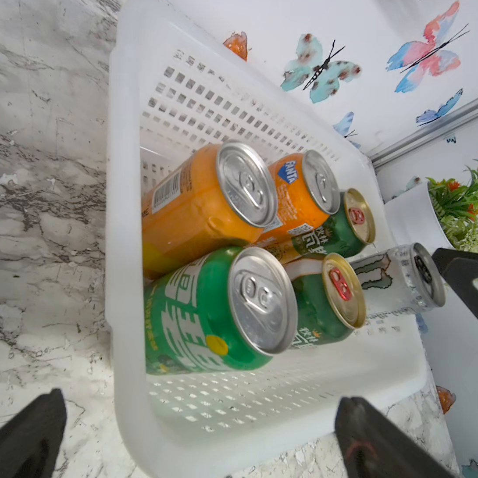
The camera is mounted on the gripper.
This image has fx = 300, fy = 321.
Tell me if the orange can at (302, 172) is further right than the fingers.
Yes
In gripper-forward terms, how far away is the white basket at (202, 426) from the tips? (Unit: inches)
~1.2 inches
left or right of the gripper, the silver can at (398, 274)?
Right
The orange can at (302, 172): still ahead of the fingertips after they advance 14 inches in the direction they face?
No
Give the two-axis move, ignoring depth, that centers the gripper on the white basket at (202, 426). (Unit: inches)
Right: 0.1 inches; down: 2.1 inches
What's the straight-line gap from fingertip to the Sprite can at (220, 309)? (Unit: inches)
~2.0 inches
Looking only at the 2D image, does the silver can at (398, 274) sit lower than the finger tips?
No
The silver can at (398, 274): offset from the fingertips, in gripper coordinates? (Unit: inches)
Right: 6.3 inches; down: 1.6 inches; forward: 5.5 inches
